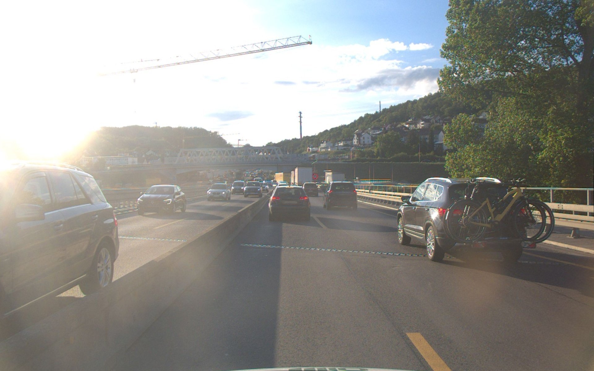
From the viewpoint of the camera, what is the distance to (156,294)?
5.64 m

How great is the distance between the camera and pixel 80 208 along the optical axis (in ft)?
19.2

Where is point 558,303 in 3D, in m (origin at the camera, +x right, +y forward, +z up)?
(3.32, 6.45, -1.49)

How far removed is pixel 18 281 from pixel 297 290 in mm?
3676

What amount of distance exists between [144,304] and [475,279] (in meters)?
5.27

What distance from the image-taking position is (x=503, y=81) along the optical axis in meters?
37.7

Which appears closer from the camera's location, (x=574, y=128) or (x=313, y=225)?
(x=313, y=225)

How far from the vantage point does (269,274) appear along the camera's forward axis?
8.56 metres

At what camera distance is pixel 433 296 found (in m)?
6.89

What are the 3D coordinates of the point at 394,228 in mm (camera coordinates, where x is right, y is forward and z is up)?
(3150, 16917, -1477)

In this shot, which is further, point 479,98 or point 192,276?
point 479,98

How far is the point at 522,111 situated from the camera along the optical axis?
3764 centimetres

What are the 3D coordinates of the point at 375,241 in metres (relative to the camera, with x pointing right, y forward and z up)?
(1.88, 12.82, -1.46)

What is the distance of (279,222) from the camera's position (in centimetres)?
1959

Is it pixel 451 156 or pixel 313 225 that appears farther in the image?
pixel 451 156

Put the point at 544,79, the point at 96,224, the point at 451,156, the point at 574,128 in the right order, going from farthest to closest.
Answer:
the point at 451,156 → the point at 544,79 → the point at 574,128 → the point at 96,224

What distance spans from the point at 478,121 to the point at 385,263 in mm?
37009

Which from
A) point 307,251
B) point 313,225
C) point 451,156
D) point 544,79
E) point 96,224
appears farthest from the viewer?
point 451,156

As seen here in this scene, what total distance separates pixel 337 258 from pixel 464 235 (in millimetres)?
2972

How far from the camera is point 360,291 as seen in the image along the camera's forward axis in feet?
23.6

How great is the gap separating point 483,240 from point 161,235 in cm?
970

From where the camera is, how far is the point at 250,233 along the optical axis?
50.6ft

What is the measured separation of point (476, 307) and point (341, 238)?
7626 millimetres
